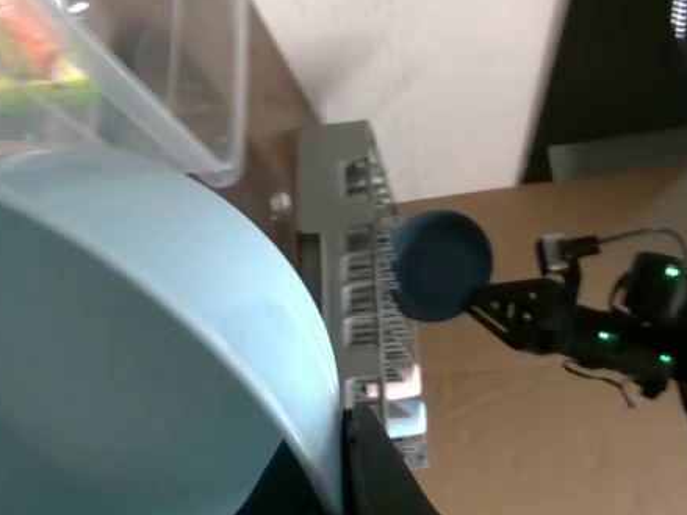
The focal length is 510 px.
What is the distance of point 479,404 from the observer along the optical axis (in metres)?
1.106

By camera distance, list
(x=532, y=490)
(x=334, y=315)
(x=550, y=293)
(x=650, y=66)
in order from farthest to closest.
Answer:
(x=532, y=490)
(x=650, y=66)
(x=334, y=315)
(x=550, y=293)

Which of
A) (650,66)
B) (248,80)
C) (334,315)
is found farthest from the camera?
(650,66)

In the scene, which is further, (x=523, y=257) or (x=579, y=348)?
(x=523, y=257)

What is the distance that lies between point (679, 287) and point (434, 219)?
460mm

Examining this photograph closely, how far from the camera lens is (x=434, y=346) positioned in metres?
1.161

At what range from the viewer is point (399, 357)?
87.9cm

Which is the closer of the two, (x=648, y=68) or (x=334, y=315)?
(x=334, y=315)

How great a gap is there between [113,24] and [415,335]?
2.990 feet

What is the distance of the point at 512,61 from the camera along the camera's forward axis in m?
0.755

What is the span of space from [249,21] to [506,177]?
0.775 m

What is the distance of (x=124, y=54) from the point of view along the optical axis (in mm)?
316

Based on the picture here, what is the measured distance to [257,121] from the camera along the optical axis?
55.4 centimetres

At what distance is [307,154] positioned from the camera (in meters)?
0.699

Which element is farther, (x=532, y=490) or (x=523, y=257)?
(x=523, y=257)

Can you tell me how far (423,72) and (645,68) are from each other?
378mm

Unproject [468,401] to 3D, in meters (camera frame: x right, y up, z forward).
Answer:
(0.271, -0.312, 1.114)

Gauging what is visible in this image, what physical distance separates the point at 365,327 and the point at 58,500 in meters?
0.477

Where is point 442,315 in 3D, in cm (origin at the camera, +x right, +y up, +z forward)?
(16.7, -9.8, 86.9)

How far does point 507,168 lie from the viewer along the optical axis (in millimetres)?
1113

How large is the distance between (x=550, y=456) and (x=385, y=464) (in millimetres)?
1127

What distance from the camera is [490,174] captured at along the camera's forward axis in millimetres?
1140

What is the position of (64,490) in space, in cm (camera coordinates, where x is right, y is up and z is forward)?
(-7.7, -6.5, 13.9)
